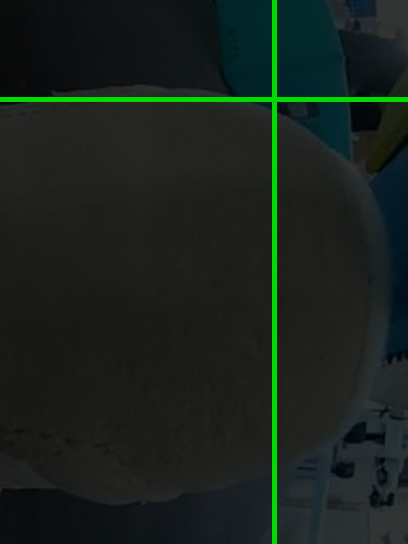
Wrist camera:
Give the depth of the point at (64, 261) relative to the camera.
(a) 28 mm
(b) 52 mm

(b) 52 mm

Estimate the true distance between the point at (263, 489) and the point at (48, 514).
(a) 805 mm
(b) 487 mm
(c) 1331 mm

(b) 487 mm

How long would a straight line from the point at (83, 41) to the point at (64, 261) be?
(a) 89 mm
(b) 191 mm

(b) 191 mm

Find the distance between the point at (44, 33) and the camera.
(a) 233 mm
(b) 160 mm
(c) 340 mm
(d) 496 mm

(b) 160 mm

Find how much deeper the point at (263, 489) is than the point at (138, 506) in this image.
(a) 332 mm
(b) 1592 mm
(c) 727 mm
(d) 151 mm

(a) 332 mm

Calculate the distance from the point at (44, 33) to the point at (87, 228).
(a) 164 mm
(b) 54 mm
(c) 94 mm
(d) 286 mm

(a) 164 mm

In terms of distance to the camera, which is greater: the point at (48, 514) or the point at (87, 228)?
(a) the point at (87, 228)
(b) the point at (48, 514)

(b) the point at (48, 514)

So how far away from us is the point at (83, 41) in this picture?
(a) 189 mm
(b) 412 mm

(a) 189 mm

